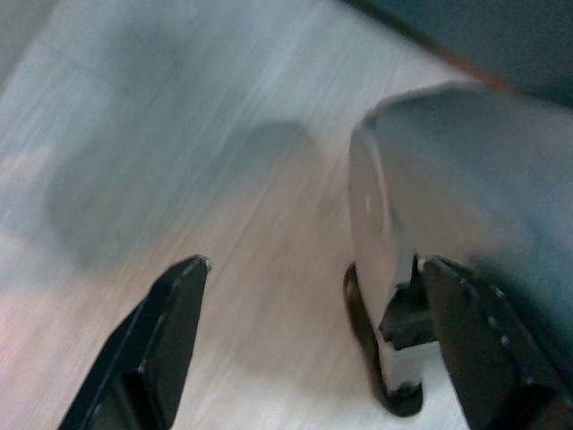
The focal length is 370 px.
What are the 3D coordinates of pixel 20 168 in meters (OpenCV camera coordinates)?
(-0.329, -0.057, 0.442)

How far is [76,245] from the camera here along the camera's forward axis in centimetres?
43.5

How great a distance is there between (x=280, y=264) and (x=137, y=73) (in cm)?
30.2

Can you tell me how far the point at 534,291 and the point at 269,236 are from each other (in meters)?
0.369

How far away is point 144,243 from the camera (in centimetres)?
43.9

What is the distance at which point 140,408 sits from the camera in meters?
0.070

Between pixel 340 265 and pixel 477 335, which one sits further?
pixel 340 265

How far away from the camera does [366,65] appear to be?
0.476m

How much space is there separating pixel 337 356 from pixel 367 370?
4.0cm

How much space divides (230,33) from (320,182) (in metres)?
0.226

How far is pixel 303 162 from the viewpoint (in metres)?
0.458

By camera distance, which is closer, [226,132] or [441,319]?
[441,319]

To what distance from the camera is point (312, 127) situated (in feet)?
1.522

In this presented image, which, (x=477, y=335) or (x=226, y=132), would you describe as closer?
(x=477, y=335)

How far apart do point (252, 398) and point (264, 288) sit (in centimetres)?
12.9

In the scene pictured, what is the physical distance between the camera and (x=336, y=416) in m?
0.437

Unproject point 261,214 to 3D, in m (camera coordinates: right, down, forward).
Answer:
(-0.034, -0.001, 0.449)

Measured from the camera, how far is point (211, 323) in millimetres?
432

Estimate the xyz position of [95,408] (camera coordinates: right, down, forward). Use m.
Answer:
(-0.032, 0.032, 0.060)

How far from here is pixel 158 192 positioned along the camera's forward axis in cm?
44.6

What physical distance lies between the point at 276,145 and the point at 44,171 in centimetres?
28.6
